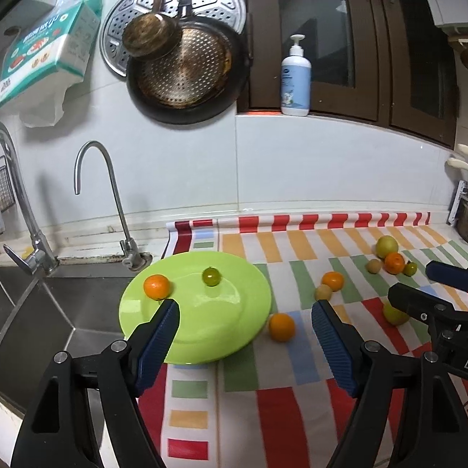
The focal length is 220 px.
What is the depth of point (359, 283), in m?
0.335
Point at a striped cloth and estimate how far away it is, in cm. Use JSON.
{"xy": [270, 405], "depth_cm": 18.4}
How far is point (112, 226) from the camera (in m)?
0.451
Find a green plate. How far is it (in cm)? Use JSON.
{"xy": [223, 317], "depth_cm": 28.3}
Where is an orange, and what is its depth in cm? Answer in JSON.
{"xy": [280, 324], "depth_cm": 24.9}
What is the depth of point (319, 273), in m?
0.360
